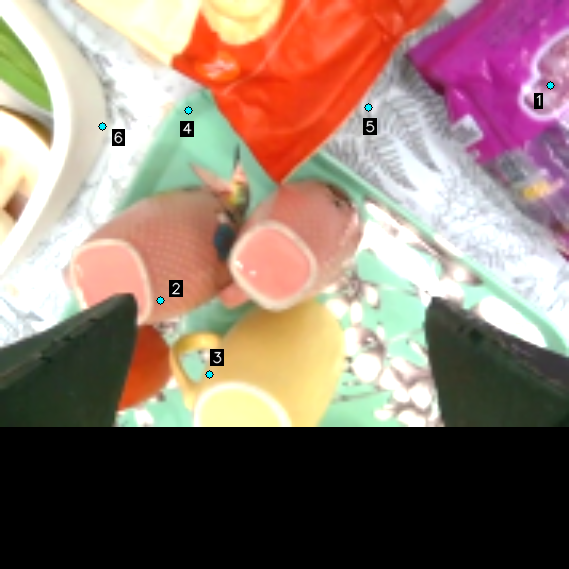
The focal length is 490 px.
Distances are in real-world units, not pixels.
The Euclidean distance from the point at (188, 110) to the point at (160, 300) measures 5.2 inches.
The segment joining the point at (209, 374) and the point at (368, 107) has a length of 7.3 inches.
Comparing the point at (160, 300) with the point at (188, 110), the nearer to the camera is the point at (160, 300).
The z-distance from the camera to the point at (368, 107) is 12.1 inches.
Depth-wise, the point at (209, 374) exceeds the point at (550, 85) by 2.3 inches.
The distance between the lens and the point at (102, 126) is 13.6 inches.
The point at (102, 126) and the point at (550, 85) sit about 10.7 inches from each other.
